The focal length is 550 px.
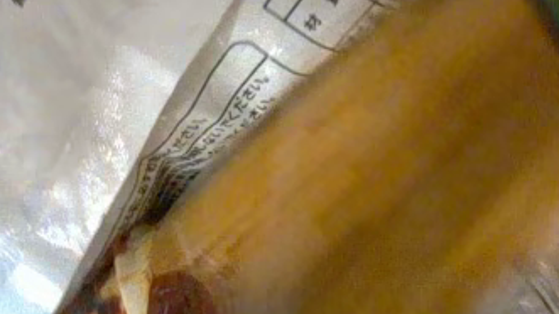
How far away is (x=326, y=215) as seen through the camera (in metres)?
0.08

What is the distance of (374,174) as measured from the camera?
0.268 ft

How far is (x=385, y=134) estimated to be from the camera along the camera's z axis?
83mm

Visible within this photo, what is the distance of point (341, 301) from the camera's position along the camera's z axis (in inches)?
3.06
